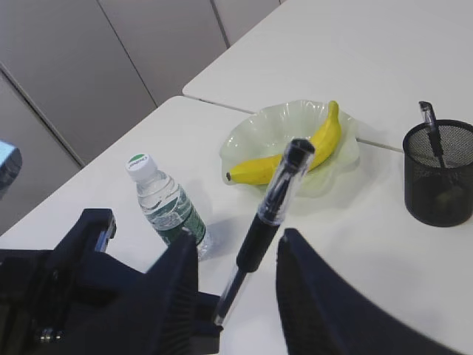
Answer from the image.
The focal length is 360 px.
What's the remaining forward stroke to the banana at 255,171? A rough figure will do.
Approximately 39 centimetres
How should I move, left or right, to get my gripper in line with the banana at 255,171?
Right
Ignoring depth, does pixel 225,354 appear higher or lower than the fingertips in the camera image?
Lower
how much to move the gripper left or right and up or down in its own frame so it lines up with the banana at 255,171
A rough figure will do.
Right 4 centimetres and down 17 centimetres
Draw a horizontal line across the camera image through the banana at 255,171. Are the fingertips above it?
No
